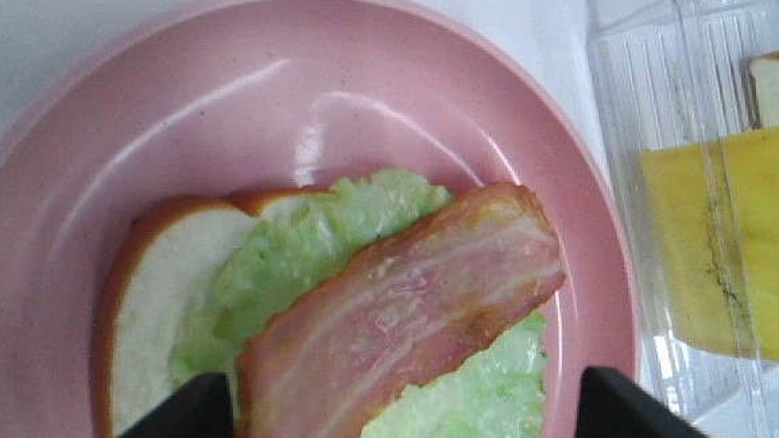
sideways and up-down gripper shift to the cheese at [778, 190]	Right: 12.1 centimeters; up: 1.2 centimeters
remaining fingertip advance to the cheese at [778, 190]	10.2 centimeters
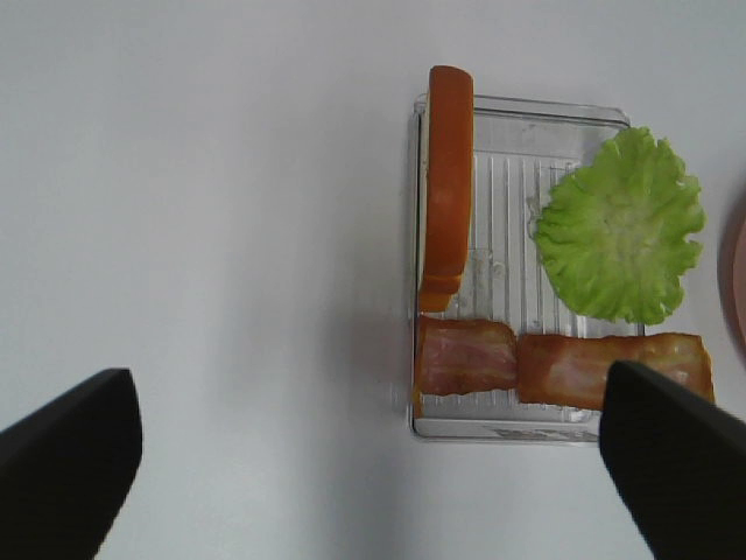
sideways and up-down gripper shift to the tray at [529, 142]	Right: 10.9 centimeters; up: 0.6 centimeters
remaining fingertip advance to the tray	28.0 centimeters
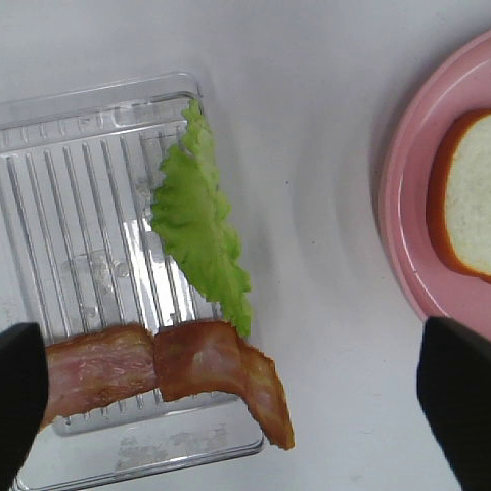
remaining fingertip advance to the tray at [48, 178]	18.7 centimeters
